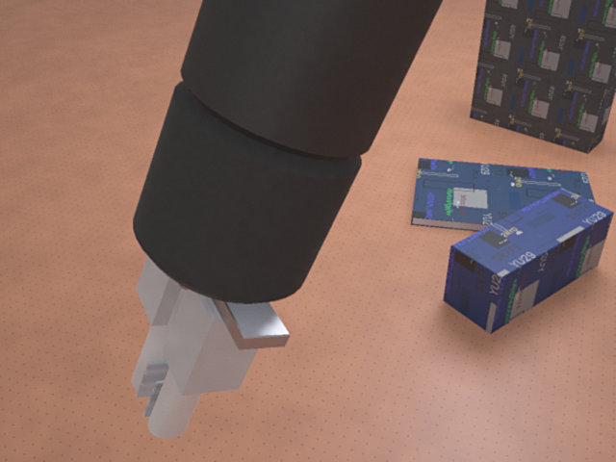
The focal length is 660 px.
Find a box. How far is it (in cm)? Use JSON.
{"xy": [525, 258], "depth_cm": 63.0}
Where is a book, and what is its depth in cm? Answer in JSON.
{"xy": [484, 192], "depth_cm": 84.7}
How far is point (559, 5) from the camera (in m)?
0.884
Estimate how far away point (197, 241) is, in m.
0.204
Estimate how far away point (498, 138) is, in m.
0.996
